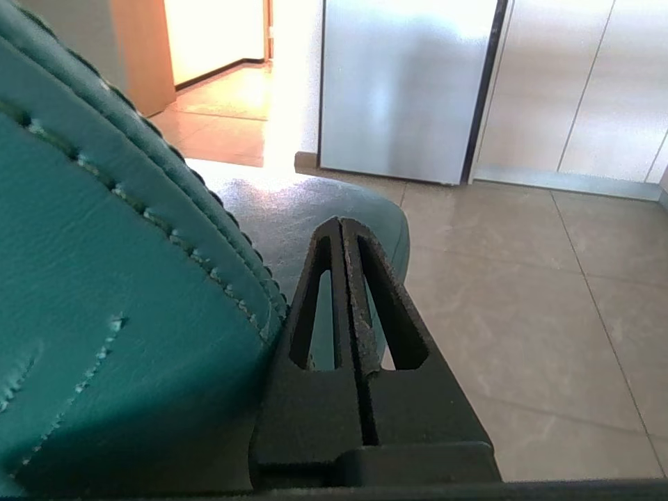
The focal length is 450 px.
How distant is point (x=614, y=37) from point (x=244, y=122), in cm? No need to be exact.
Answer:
The real-world distance between point (x=244, y=122) and point (x=614, y=37) is approximately 177 cm.
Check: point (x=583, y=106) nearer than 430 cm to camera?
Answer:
yes
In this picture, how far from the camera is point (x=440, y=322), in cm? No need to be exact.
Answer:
The distance from the camera to point (x=440, y=322) is 122 cm.
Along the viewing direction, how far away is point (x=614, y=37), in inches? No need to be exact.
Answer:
The estimated depth of point (x=614, y=37) from the camera is 64 in.
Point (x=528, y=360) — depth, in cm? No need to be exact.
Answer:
In camera coordinates, point (x=528, y=360) has a depth of 113 cm.
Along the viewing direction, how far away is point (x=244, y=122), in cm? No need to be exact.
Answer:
From the viewpoint of this photo, point (x=244, y=122) is 256 cm away.
